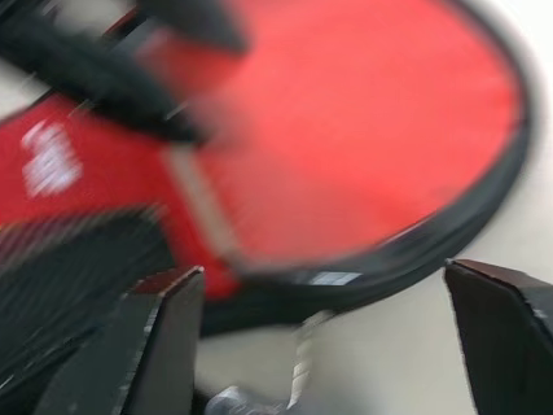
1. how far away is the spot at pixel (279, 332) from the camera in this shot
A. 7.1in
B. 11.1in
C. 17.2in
A
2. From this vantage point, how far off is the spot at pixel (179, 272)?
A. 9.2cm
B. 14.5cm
A
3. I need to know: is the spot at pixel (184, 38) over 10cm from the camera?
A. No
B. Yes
B
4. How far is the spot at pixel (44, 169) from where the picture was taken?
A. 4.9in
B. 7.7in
B
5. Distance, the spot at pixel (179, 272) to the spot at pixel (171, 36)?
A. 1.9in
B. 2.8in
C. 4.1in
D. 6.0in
D
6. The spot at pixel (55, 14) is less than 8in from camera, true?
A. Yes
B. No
A
